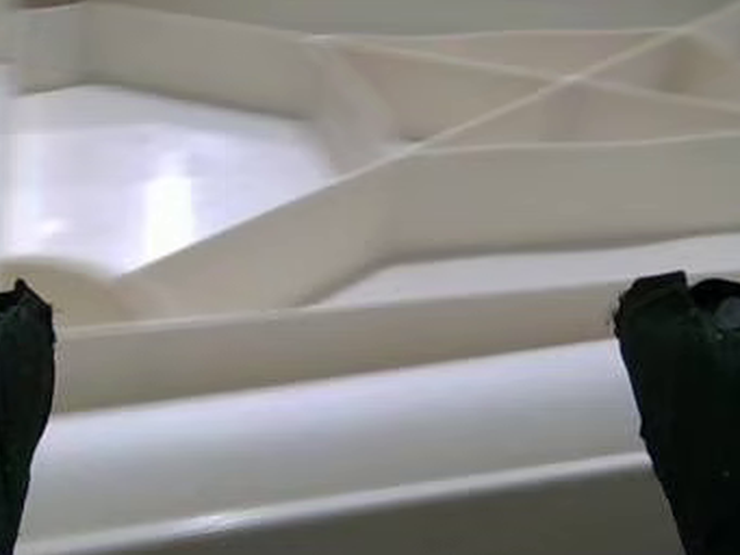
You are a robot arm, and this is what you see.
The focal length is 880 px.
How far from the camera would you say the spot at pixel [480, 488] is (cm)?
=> 14.7
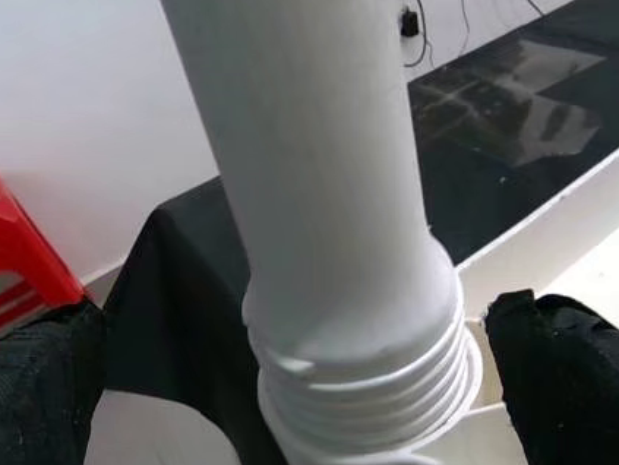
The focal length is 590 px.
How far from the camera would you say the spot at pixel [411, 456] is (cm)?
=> 14.3
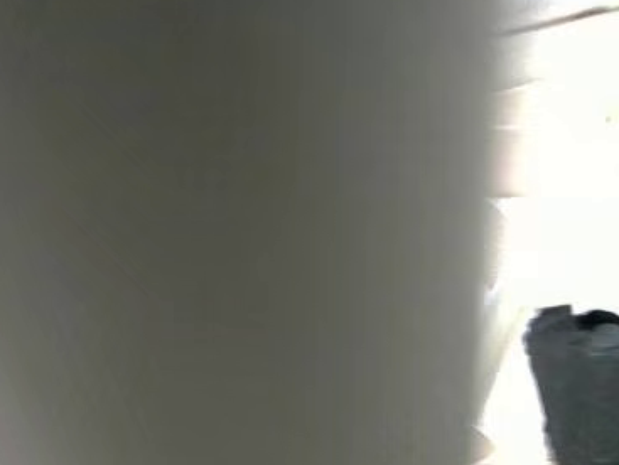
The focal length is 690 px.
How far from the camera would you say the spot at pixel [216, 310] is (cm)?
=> 4.4
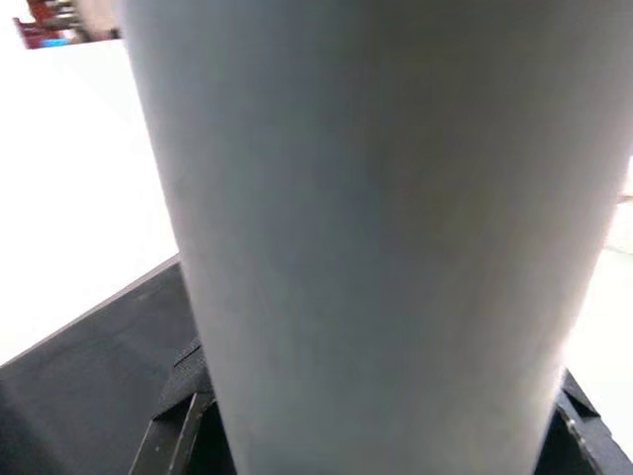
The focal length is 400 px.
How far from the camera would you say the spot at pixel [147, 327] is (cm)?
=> 25.9
